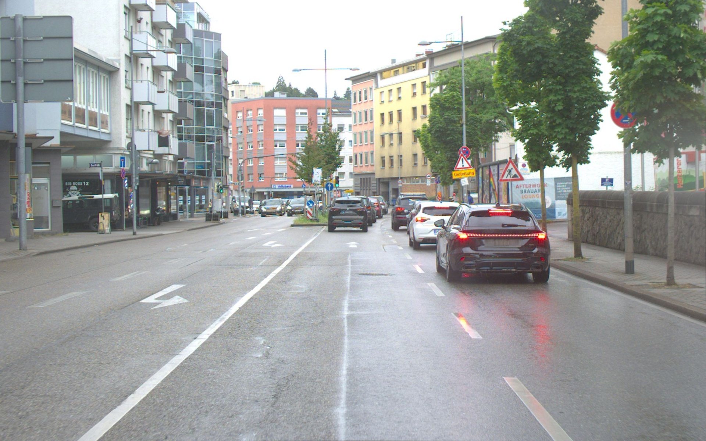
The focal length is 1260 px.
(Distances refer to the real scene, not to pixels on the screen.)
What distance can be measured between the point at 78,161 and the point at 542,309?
55.8 meters

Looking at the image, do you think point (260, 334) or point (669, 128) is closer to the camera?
point (260, 334)

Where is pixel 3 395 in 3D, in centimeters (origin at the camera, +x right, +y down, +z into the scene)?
(-271, 139, 984)

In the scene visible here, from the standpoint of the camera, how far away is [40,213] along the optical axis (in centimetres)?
5229

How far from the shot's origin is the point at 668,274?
78.6ft

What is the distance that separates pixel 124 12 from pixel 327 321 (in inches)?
2242

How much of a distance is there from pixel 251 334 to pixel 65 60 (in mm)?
30480

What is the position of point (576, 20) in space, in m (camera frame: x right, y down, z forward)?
(4.96, -4.27, 27.71)

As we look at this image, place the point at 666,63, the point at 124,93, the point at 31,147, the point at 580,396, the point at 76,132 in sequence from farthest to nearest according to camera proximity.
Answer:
the point at 124,93, the point at 76,132, the point at 31,147, the point at 666,63, the point at 580,396

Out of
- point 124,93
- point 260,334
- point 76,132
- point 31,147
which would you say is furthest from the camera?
point 124,93

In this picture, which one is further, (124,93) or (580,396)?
(124,93)

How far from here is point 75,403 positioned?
31.4ft

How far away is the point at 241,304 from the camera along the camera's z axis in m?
18.3

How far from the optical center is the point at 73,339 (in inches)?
549

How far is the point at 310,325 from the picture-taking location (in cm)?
1555

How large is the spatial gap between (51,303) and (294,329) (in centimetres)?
564

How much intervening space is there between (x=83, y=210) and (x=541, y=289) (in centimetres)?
4970

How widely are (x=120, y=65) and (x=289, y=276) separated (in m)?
44.4

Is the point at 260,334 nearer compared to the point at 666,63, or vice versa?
the point at 260,334

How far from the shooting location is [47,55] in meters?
42.9

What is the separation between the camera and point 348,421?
341 inches

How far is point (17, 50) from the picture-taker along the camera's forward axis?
42.9 metres

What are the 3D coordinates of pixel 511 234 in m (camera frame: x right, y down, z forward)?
(2.82, 0.32, 22.09)
